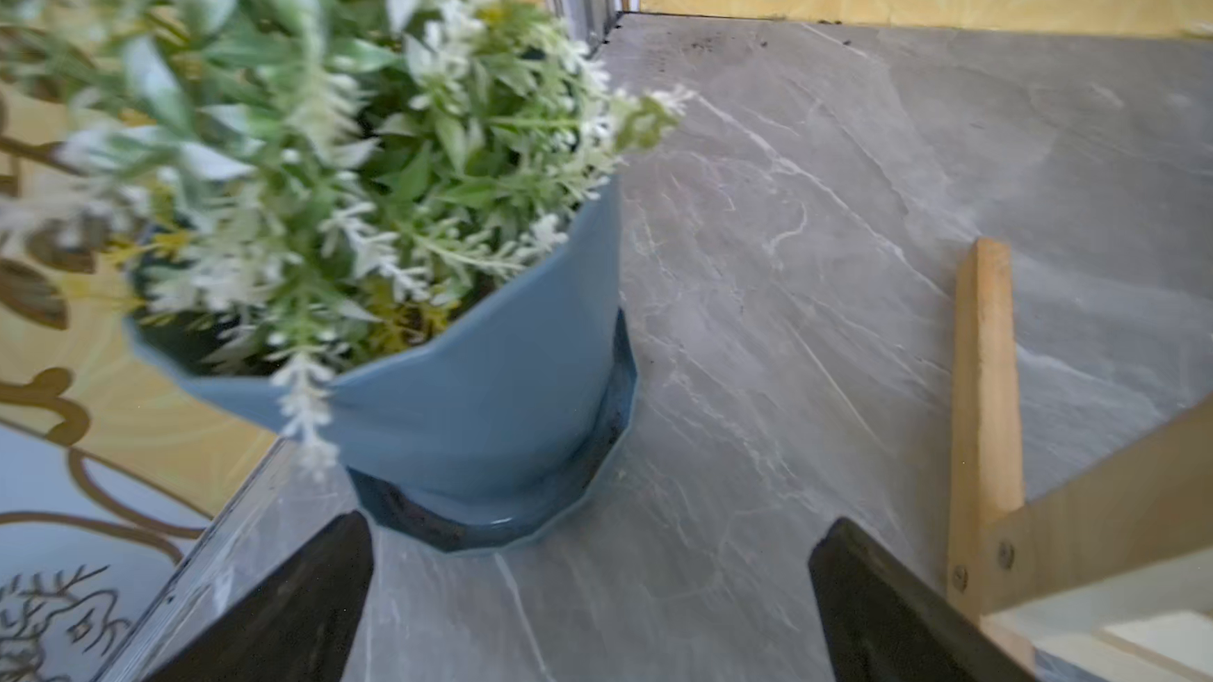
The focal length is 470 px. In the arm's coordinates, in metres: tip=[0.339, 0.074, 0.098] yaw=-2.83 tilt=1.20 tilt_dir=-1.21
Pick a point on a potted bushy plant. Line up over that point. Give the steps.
Potted bushy plant: pixel (349, 133)
Where the gripper would land: (620, 615)
Offset right in the image ≈ -0.040 m
Offset up in the image ≈ 0.060 m
Image right, in the arm's axes = (cos(yaw), sin(yaw)) = (cos(-2.83), sin(-2.83)) = (-0.952, -0.307)
Image up, in the arm's axes = (-sin(yaw), cos(yaw)) = (0.307, -0.952)
Move = offset right × image right + offset up × image up = -0.040 × (-0.952, -0.307) + 0.060 × (0.307, -0.952) = (0.056, -0.045) m
New position = tip + move = (0.339, 0.074) + (0.056, -0.045) = (0.395, 0.029) m
Length of the move = √(0.056² + (-0.045)²) = 0.072 m
Already lined up (within 0.02 m)? 0.072 ≥ 0.02, so no
